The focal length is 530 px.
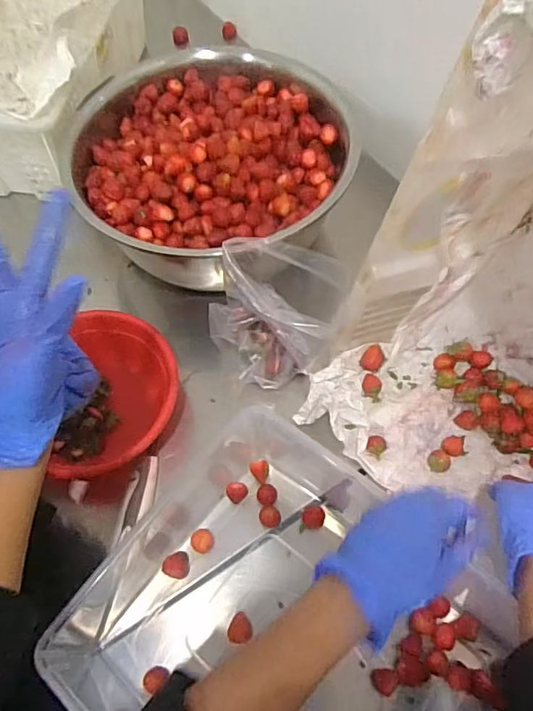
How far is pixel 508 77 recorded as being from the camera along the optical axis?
345 mm

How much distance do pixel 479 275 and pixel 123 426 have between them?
45.3cm

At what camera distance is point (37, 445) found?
0.345 metres

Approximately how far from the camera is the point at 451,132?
15.56 inches

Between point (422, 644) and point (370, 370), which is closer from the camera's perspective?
point (422, 644)

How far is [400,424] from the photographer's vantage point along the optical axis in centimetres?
59.1

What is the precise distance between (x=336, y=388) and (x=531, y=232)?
257 mm

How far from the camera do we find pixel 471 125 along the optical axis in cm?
39.0

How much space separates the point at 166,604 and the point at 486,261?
1.603 feet

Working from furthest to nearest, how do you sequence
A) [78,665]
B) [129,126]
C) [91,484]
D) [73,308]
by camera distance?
[129,126] > [91,484] > [78,665] > [73,308]

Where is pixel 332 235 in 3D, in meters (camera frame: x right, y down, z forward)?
(0.108, -0.196, 0.868)

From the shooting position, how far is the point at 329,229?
861mm

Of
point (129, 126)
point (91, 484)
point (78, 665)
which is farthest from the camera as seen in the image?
point (129, 126)

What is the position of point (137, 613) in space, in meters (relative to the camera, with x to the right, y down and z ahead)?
(-0.130, 0.259, 0.533)

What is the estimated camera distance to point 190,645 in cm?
51.8

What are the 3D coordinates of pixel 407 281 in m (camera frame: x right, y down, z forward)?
(0.145, -0.077, 0.548)

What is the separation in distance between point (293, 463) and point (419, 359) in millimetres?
203

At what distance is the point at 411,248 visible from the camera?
511 mm

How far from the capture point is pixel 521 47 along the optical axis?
331mm

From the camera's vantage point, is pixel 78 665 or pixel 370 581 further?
pixel 78 665

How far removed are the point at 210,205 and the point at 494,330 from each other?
0.366 metres

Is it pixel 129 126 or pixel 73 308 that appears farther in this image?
pixel 129 126

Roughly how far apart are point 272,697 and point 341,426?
0.327 m
